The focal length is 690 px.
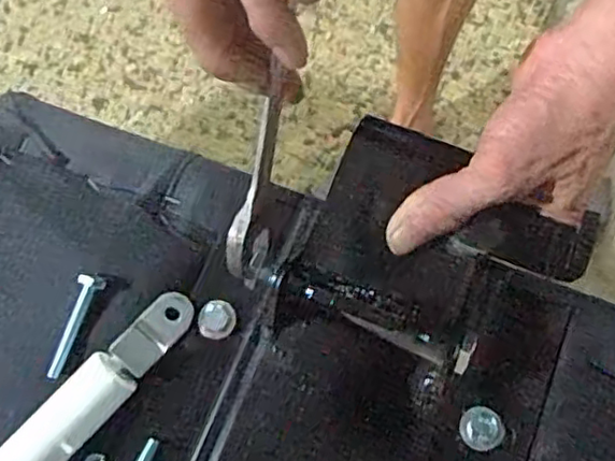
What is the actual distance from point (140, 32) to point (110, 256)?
86.6cm

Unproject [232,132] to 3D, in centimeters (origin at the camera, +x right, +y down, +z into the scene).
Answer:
(-11.5, -15.4, 107.9)

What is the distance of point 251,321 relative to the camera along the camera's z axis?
13.75 inches

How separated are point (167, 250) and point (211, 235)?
2.4 cm

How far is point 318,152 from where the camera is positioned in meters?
1.057

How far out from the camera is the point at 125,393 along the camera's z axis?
339 millimetres

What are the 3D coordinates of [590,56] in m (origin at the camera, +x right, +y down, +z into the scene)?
(0.115, -0.071, 0.266)

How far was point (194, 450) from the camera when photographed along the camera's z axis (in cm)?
33.7

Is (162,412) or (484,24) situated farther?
(484,24)

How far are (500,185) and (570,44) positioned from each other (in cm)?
6.7

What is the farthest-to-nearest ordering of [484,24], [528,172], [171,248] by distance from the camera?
[484,24] > [171,248] > [528,172]

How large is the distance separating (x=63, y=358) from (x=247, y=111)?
75.7 cm

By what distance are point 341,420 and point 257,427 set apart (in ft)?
0.128

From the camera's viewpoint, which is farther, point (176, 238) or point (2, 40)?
point (2, 40)

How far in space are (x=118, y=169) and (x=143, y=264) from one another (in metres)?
0.057

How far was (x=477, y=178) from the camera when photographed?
0.285 metres

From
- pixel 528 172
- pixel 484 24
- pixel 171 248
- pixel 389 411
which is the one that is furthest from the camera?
pixel 484 24

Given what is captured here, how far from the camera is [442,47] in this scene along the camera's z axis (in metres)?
0.833

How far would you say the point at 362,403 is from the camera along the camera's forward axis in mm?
330

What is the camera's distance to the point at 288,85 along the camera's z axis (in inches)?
12.06

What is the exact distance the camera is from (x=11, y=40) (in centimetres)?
117.8

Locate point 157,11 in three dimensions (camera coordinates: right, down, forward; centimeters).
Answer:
(-25.1, -37.0, 115.6)
